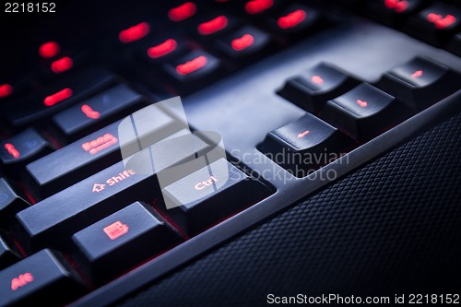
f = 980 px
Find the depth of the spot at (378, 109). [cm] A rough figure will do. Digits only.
21
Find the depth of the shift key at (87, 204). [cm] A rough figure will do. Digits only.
20
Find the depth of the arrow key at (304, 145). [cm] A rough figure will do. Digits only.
21
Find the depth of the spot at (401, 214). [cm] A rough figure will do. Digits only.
20
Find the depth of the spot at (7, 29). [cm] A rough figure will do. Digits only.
24
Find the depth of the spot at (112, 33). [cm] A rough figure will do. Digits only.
25
